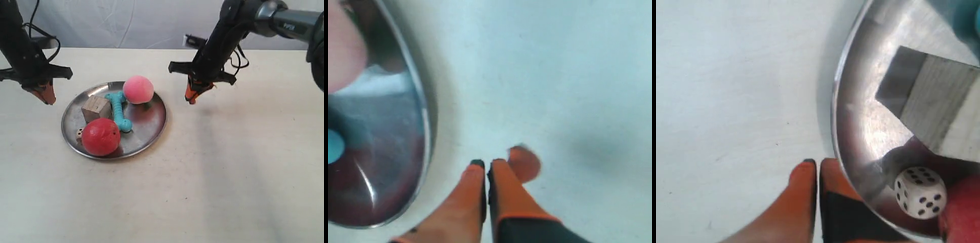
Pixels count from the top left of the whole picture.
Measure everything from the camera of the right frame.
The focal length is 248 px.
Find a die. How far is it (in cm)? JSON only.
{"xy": [919, 191], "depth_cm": 17.4}
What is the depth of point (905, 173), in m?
0.187
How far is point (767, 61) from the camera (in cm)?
14.7
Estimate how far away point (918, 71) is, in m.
0.160
